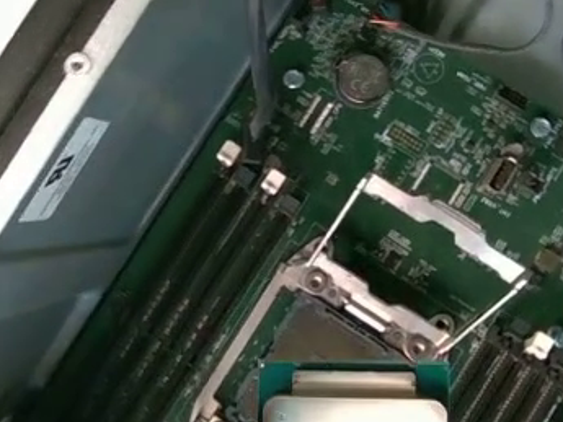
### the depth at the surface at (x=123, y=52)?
around 12.1 cm

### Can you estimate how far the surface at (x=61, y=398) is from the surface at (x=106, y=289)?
around 4.8 cm

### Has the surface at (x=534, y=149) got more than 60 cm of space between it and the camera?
no

